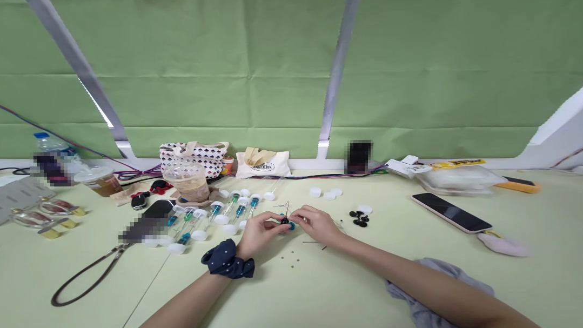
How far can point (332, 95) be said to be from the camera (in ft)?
1.976

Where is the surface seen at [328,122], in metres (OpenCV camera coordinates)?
(0.133, -0.196, 0.658)

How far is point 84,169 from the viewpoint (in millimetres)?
467

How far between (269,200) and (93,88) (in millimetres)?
767

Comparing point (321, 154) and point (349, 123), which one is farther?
point (321, 154)

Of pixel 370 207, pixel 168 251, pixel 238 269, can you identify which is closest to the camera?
pixel 238 269

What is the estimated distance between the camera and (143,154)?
61.1 cm

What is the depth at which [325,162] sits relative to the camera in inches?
27.37

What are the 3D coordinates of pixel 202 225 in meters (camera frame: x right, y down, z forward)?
(-0.226, 0.208, 0.404)

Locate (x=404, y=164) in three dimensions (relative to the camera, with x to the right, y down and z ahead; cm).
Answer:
(38.8, 0.3, 64.1)

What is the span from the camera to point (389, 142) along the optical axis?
2.077 ft

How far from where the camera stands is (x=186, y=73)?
0.489 metres

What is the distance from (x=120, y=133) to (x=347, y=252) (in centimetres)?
96.3

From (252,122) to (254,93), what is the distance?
0.362 feet

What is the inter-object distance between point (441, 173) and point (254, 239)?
24.53 inches

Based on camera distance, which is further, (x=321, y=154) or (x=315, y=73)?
(x=321, y=154)

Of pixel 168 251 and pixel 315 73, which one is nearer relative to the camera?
pixel 168 251

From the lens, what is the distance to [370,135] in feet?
2.052

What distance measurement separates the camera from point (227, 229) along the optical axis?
380 mm

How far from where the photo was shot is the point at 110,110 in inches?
23.07

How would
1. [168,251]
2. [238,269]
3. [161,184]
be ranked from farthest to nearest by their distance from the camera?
[161,184]
[168,251]
[238,269]

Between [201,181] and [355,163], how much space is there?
0.846 meters

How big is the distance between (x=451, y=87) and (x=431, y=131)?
165 millimetres
